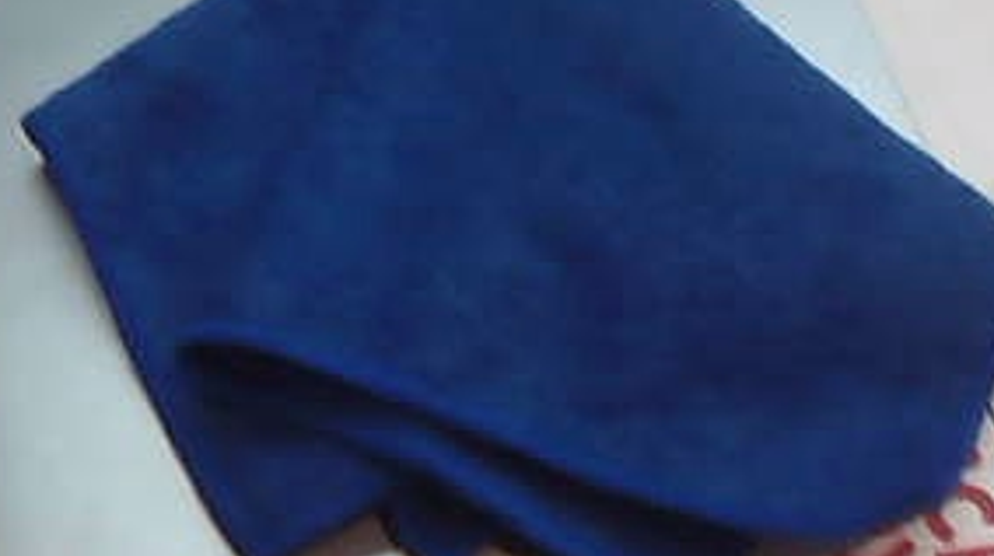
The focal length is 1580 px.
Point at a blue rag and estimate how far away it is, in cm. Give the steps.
Pixel: (491, 246)
Edges: (192, 484), (833, 84)
Span in pixels = √((833 - 192)² + (484 - 84)²) = 756 px
Real span ≈ 16.1 cm
Distance from the camera = focal length · real span / span in pixels = 1580 · 16.1 / 756 = 33.6 cm
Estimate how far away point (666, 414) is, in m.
0.32
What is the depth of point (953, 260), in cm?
31.6
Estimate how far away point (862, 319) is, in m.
0.31
